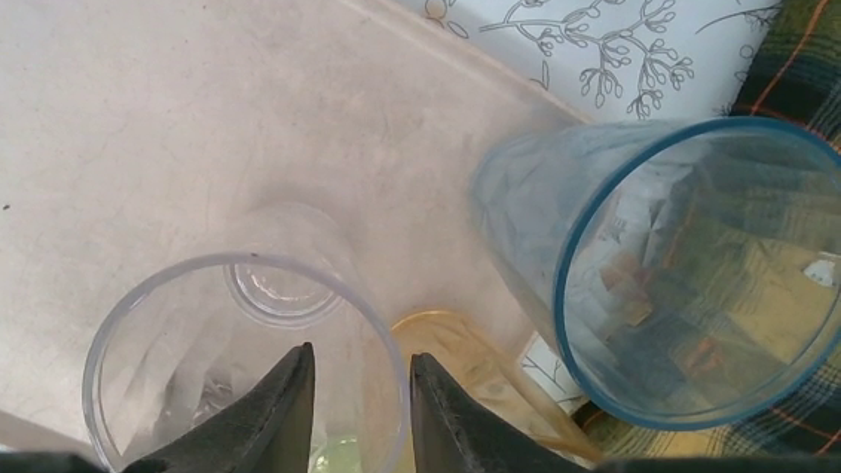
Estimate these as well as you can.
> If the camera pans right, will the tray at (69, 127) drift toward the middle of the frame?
No.
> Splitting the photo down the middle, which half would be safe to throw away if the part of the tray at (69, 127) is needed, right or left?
Right.
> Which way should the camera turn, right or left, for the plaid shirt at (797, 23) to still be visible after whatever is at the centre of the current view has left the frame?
Right.
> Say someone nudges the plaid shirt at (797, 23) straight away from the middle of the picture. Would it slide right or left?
Right.
